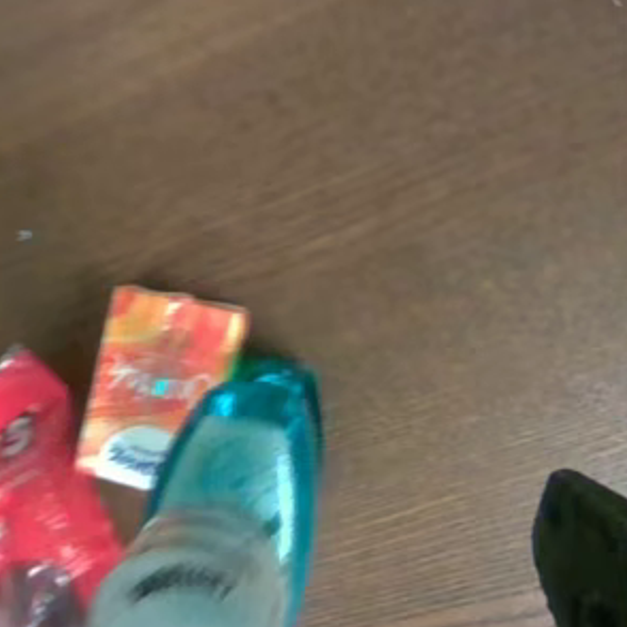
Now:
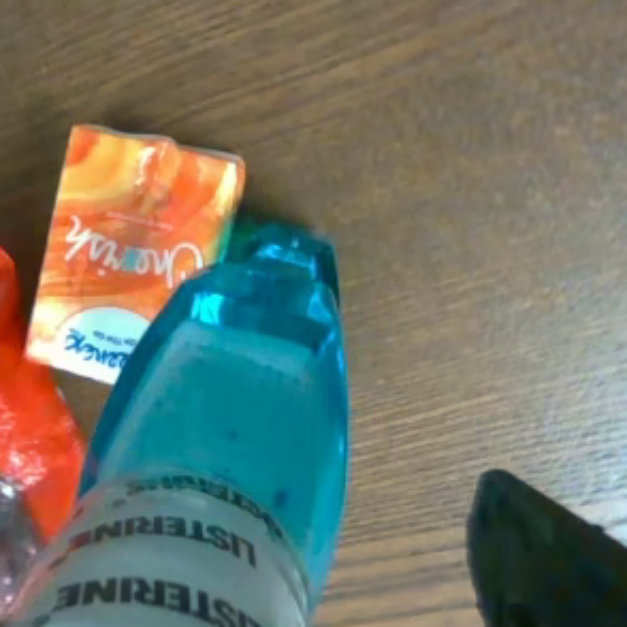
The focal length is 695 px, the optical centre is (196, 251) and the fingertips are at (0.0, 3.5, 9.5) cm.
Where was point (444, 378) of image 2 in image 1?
[413, 482]
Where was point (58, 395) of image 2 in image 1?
[101, 501]
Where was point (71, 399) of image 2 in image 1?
[111, 505]
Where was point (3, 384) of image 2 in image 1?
[58, 490]
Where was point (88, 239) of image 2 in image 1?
[127, 373]
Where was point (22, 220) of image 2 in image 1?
[72, 359]
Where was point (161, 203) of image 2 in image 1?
[183, 344]
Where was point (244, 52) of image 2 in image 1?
[244, 229]
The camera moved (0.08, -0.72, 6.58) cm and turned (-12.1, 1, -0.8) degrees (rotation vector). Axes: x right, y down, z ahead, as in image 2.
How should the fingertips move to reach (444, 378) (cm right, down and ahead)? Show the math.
In image 1: (413, 482)
Lens distortion: small
Corrected for the turn = (413, 482) rotated by (12.1, -1, 0.8) degrees = (388, 330)
Disparity in x = 388 - 444 = -56 px
Pixels from centre = 388 - 196 = 192 px
Depth = (focal length * move right - pixels from centre * move ahead) / disparity = (695 * 0.08 - 192 * 6.58) / (-56) = (55.6 - 1263.36) / (-56) = -1207.76 / (-56) = 21.6 cm
Right of the camera = (x - centre x) * depth / focal length = (444 - 196) * 21.6 / 695 = 7.7 cm
Down from the camera = (y - centre y) * depth / focal length = (378 - 251) * 21.6 / 695 = 3.9 cm
Offset = (right, down, depth) - fingertips = (7.7, 3.9, 21.6) - (0.0, 3.5, 9.5) = (7.7, 0.4, 12.1) cm
Between the fingers? no
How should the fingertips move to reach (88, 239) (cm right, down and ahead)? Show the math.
In image 1: (127, 373)
Lens distortion: small
Corrected for the turn = (127, 373) rotated by (12.1, -1, 0.8) degrees = (115, 224)
Disparity in x = 115 - 88 = 27 px
Pixels from centre = 115 - 196 = -81 px
Depth = (focal length * move right - pixels from centre * move ahead) / disparity = (695 * 0.08 - (-81) * 6.58) / 27 = (55.6 - (-532.98)) / 27 = 588.58 / 27 = 21.8 cm
Right of the camera = (x - centre x) * depth / focal length = (88 - 196) * 21.8 / 695 = -3.4 cm
Down from the camera = (y - centre y) * depth / focal length = (239 - 251) * 21.8 / 695 = -0.4 cm
Offset = (right, down, depth) - fingertips = (-3.4, -0.4, 21.8) - (0.0, 3.5, 9.5) = (-3.4, -3.9, 12.3) cm
Between the fingers? no
